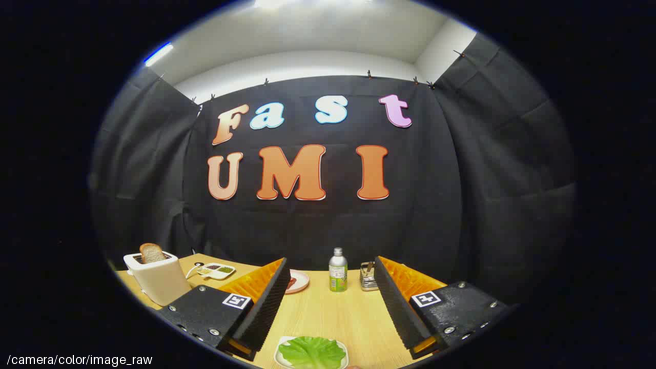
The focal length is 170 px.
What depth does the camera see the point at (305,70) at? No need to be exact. 0.92 m
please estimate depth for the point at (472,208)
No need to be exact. 0.62 m
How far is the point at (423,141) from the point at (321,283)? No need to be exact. 0.94 m
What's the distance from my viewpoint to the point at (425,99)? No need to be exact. 0.79 m
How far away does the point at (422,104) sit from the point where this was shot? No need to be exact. 0.80 m
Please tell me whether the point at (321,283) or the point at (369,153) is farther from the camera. The point at (369,153)
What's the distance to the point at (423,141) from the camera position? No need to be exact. 0.79 m
